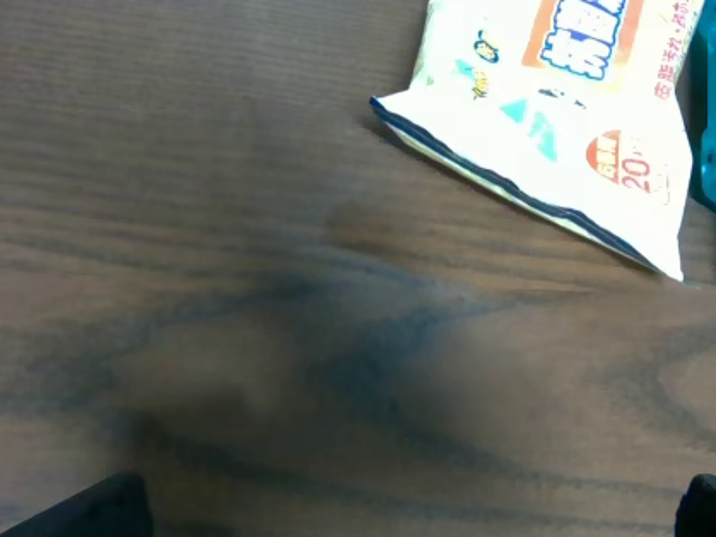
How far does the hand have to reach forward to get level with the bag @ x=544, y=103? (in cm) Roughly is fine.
15 cm
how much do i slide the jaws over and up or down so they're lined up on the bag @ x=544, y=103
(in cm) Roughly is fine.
5 cm to the right; 5 cm up
